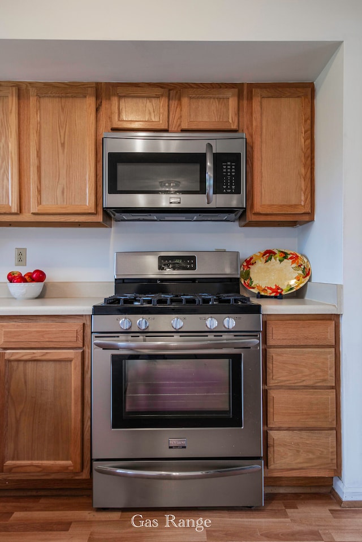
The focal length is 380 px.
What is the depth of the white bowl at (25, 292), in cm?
217.8
